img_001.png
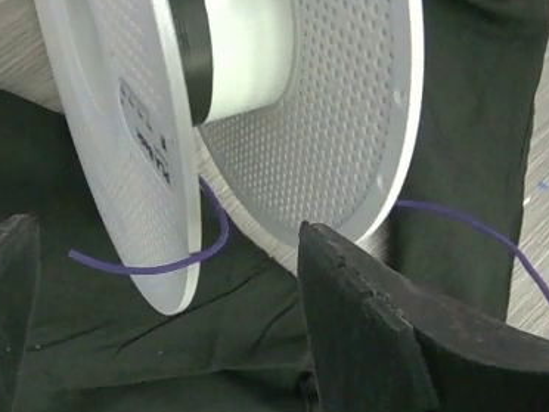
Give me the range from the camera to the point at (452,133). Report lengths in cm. 39.6
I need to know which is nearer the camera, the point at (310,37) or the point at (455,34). point at (310,37)
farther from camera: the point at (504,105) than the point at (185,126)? yep
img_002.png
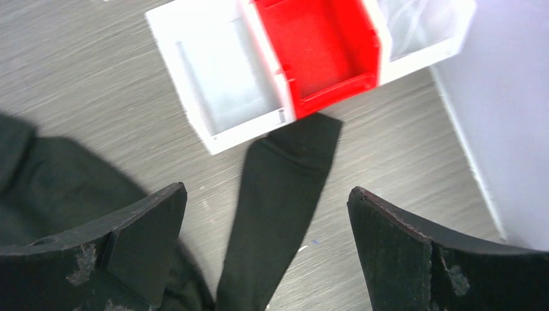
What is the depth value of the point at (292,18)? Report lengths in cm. 40.3
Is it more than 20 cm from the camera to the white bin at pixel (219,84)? yep
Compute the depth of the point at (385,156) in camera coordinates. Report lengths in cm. 40.7
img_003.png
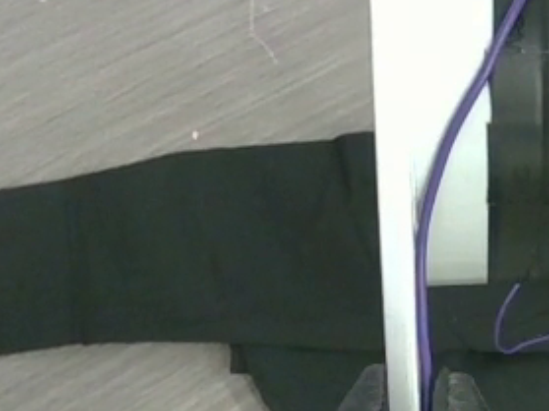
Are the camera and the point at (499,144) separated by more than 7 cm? yep
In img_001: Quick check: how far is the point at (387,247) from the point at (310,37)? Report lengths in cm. 20.9
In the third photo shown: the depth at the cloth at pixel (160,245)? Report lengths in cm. 58.0
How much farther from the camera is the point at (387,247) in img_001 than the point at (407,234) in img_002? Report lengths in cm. 30.1
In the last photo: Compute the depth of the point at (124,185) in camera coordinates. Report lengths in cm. 59.6
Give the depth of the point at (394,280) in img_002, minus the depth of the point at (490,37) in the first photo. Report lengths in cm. -30.6
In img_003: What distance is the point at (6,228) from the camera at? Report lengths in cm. 58.5
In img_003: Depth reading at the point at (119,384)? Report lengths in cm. 55.4
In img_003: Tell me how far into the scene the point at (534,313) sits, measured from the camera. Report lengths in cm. 53.9
